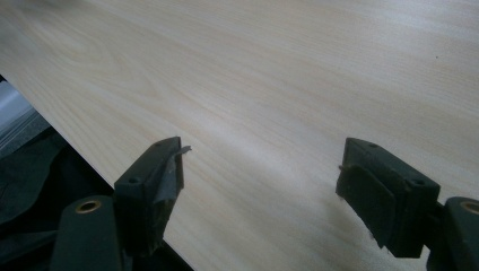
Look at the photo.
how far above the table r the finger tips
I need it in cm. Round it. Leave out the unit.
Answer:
3
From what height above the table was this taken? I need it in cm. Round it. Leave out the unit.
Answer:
13
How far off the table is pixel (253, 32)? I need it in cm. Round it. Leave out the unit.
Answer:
0
